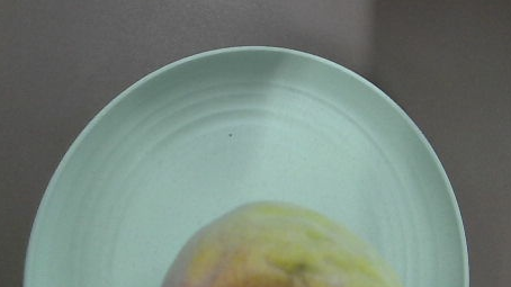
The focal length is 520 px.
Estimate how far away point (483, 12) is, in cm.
34.6
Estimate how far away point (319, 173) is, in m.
0.302
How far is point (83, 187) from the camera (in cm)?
26.2
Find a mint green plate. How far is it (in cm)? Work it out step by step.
Location: (226, 128)
Opposite edges: (43, 199), (454, 199)
Size in the image = 454 − 43 = 411 px
True size ≈ 21.8 cm
Depth = focal length × true size ÷ size in the image = 520 × 21.8 ÷ 411 = 27.6 cm
